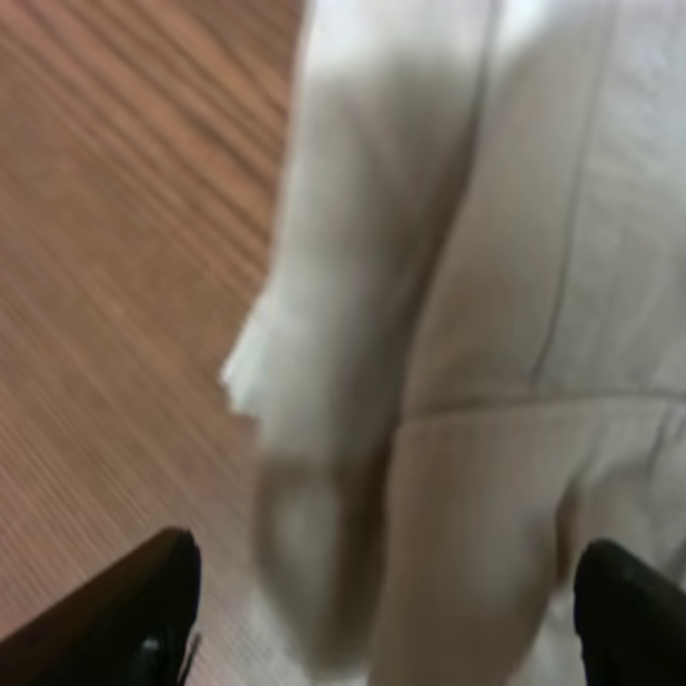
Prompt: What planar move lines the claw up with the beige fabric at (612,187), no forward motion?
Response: 4.8 cm to the right, then 4.4 cm up

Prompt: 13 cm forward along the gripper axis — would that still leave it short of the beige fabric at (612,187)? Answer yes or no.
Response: no

